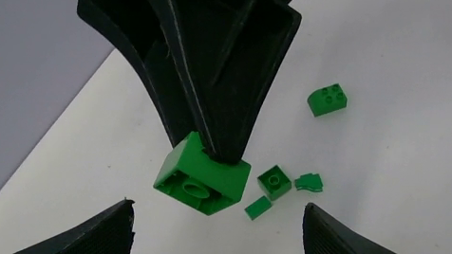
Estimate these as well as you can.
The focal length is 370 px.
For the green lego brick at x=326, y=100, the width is 35 mm.
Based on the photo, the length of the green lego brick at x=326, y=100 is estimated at 49 mm.
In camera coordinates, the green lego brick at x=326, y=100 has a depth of 519 mm.
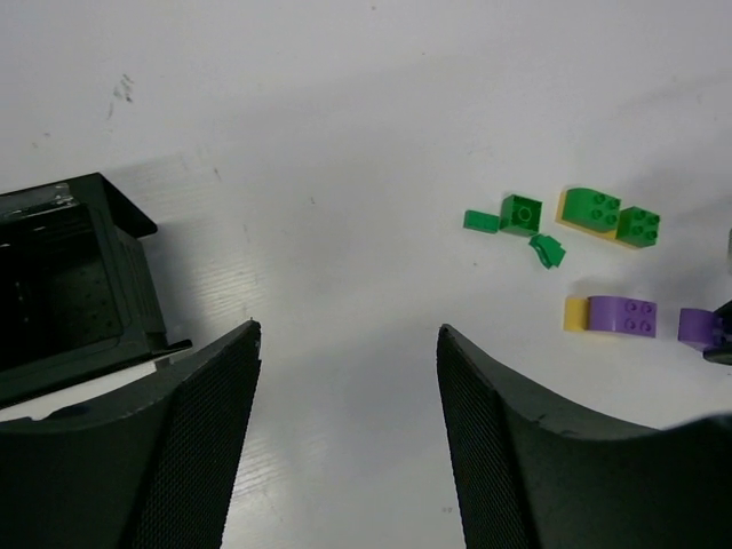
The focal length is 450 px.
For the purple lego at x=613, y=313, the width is 33 mm.
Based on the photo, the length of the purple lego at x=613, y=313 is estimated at 57 mm.
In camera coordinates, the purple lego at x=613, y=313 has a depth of 389 mm.
